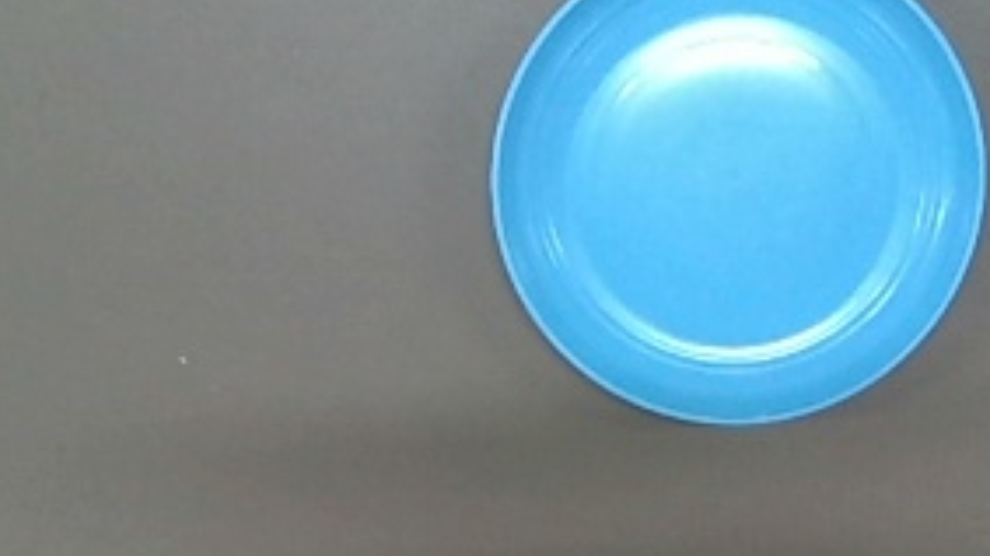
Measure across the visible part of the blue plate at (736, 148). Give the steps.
True size ~ 19.6 cm
Edge pixels: (495, 176), (984, 176)
Size in pixels = 984 - 495 = 489 px
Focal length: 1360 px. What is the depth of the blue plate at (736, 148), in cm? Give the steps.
Distance from the camera = focal length * true size / size in pixels = 1360 * 19.6 / 489 = 54.5 cm
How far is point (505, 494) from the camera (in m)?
0.593
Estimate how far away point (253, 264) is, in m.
0.577
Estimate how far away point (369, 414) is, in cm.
58.8
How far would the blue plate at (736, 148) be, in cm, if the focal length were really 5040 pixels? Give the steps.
Distance from the camera = focal length * true size / size in pixels = 5040 * 19.6 / 489 = 202.0 cm
